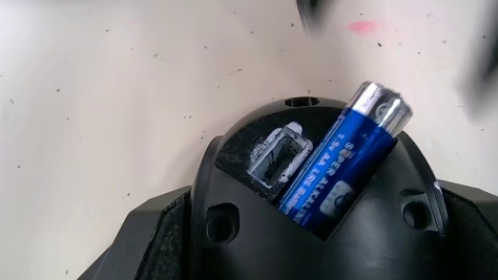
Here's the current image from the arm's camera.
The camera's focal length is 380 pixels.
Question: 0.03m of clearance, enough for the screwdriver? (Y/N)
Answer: No screwdriver in this image

